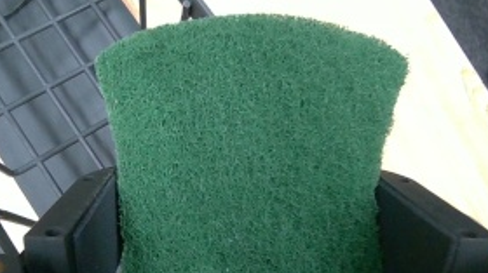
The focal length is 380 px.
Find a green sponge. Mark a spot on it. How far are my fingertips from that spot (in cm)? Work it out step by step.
Where the fingertips would meet: pixel (240, 202), depth ≈ 11.2 cm
Green sponge: pixel (250, 98), depth ≈ 8.1 cm
Ahead = object depth − fingertip depth = 8.1 − 11.2 = -3.1 cm
Right of the fingertips ≈ 0.0 cm
Down from the fingertips ≈ -2.4 cm
Total distance = √(ahead² + right² + down²) = √((-3.1)² + 0.0² + (-2.4)²) = 3.9 cm
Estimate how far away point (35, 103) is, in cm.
19.2
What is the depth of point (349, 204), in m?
0.082
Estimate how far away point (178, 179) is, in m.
0.082
